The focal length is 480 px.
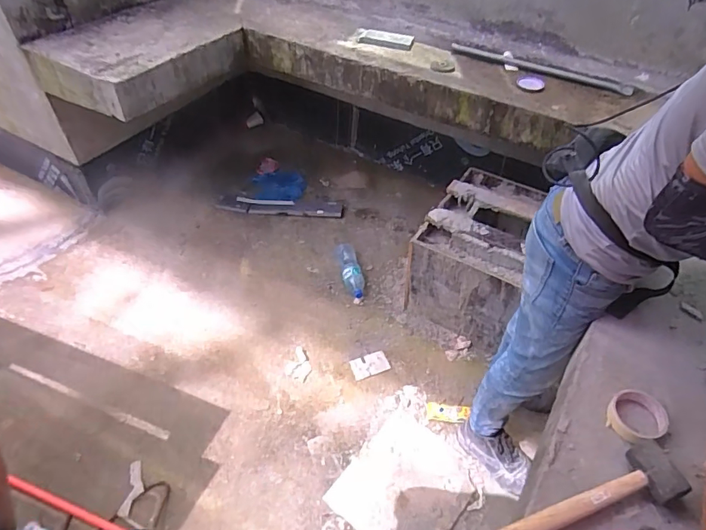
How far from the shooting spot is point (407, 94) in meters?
1.672

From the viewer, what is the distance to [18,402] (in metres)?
1.606

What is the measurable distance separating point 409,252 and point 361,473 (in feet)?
2.326

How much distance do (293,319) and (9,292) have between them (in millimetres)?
1072

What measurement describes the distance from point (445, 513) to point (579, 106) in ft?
4.269

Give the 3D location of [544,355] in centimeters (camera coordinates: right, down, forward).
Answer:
(40.7, 19.1, 99.0)

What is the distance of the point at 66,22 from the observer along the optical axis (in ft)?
5.789

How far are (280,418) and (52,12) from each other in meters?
1.586

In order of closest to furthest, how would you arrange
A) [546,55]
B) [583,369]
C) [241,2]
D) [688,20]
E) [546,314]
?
[583,369], [546,314], [688,20], [546,55], [241,2]

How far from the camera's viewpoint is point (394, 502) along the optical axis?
134.7 cm

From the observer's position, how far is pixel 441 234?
64.20 inches

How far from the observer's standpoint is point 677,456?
71.7 centimetres

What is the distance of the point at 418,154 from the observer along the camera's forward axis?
232.2 cm

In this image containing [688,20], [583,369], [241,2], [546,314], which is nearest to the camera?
[583,369]

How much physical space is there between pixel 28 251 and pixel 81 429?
2.926ft

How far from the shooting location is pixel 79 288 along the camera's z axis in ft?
6.289

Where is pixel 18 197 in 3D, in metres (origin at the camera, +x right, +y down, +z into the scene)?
(-1.532, -0.310, 2.318)

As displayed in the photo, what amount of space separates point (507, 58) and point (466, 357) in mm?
1071

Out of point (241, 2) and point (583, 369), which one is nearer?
point (583, 369)

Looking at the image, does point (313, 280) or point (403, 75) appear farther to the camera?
point (313, 280)

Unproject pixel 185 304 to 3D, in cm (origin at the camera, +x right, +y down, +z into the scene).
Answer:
(-62.7, 14.7, 184.9)

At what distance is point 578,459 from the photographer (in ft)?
2.315

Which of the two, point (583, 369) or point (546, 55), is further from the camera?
point (546, 55)
